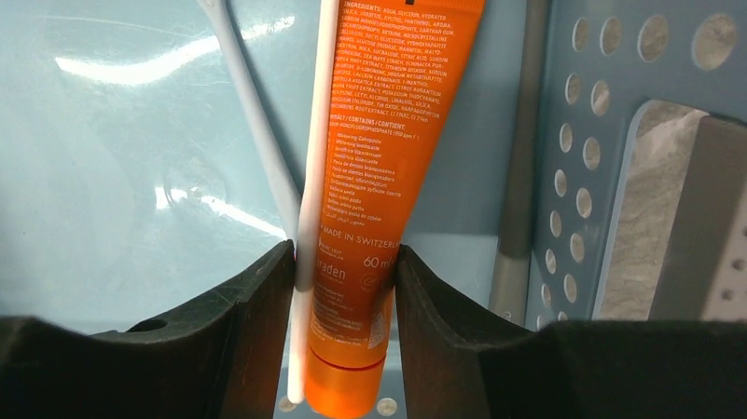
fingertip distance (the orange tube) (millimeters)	79
